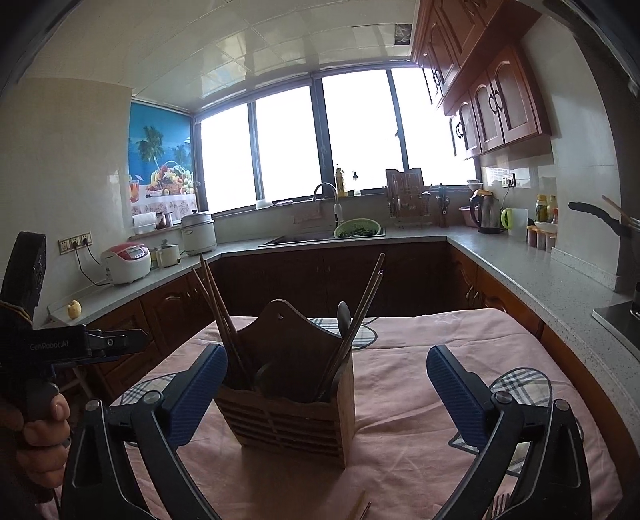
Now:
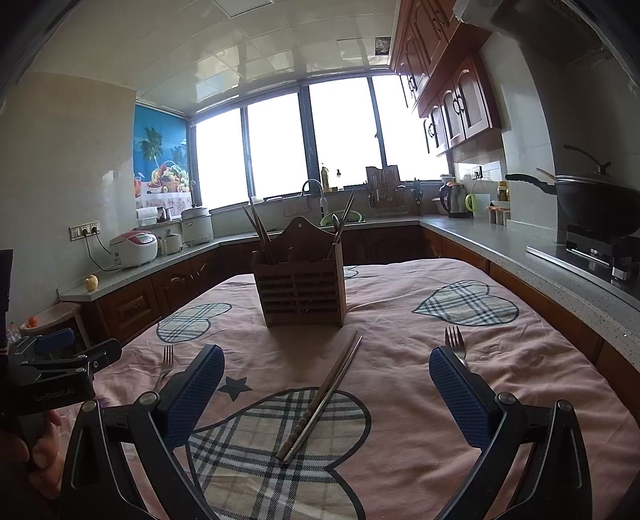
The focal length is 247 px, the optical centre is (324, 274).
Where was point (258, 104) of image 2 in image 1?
[266, 99]
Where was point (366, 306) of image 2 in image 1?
[384, 426]
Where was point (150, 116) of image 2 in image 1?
[149, 114]
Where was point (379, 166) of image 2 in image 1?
[400, 169]
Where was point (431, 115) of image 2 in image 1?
[460, 113]
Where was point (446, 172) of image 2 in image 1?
[473, 177]
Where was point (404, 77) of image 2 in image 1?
[428, 69]
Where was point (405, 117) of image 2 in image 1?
[428, 113]
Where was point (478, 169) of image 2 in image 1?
[511, 176]
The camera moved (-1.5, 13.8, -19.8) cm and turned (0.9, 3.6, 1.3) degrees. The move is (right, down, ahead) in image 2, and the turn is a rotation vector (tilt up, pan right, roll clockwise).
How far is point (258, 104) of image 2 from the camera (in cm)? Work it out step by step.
Same point in image 1: (266, 99)
Lens distortion: too large to triangulate
Depth: about 206.1 cm
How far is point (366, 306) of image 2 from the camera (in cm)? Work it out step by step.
Same point in image 1: (384, 426)
Lens distortion: too large to triangulate
Depth: about 47.0 cm
